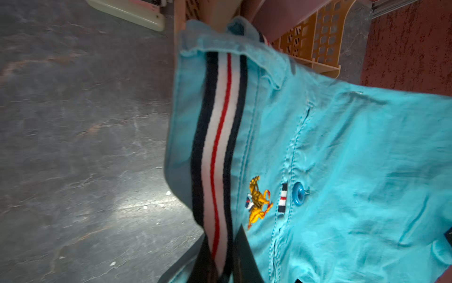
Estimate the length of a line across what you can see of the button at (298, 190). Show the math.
Physical size ≈ 2.5 cm
Opposite edges: (298, 182), (298, 205)
Apparent size = 205 − 182 = 23 px
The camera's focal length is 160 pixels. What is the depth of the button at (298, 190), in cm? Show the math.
Distance from the camera = focal length × physical size ÷ apparent size = 160 × 2.5 ÷ 23 = 17.4 cm
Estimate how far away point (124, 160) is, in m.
0.285
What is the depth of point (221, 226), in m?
0.072
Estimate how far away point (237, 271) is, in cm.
6.3
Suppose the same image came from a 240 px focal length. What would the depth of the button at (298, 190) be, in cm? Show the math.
Distance from the camera = focal length × physical size ÷ apparent size = 240 × 2.5 ÷ 23 = 26.1 cm
